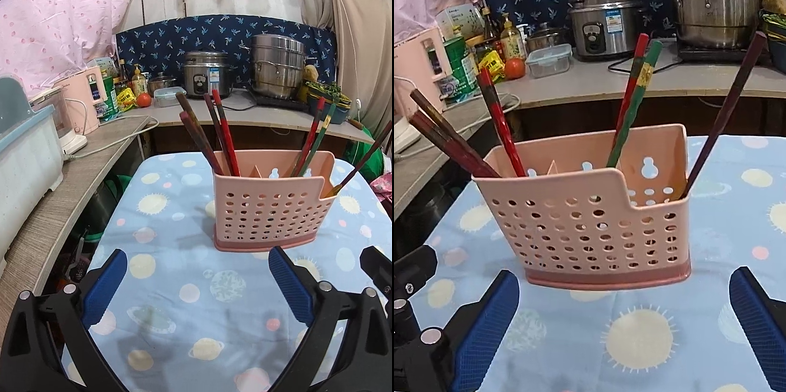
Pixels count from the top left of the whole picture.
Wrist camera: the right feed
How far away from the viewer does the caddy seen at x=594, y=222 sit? 25.0 cm.
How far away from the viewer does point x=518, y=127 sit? 90.4 cm.
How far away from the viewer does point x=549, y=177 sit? 22.5 cm.
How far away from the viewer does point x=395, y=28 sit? 70.0 cm.
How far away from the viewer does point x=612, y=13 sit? 81.0 cm.
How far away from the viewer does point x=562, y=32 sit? 106.3 cm.
